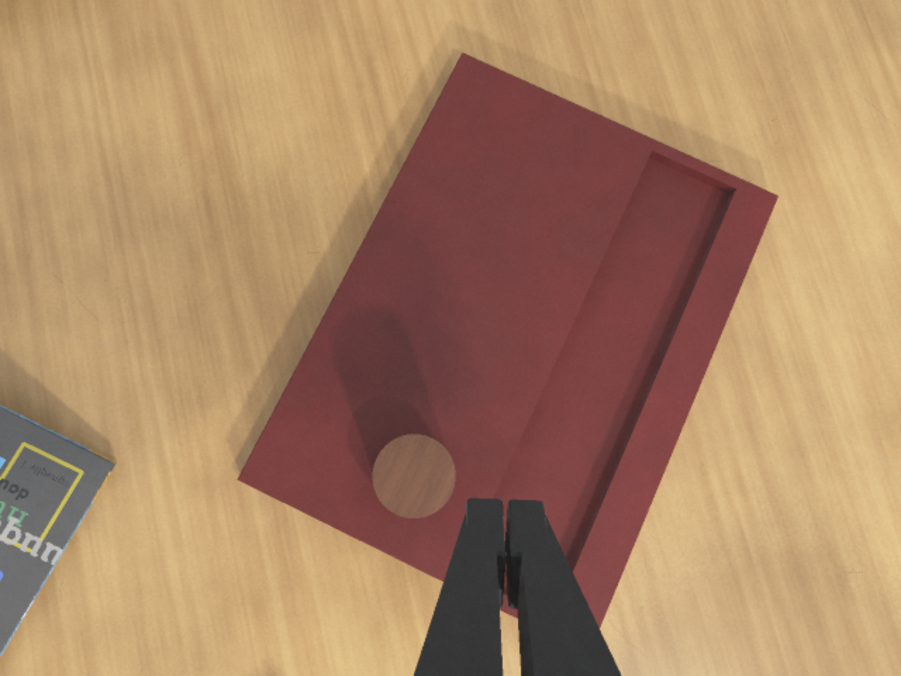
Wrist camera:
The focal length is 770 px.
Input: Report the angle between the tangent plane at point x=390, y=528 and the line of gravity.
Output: 90°
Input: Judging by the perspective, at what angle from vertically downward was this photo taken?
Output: 11°
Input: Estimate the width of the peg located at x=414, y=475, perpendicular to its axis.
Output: 28 mm
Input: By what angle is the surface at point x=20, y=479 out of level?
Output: 13°
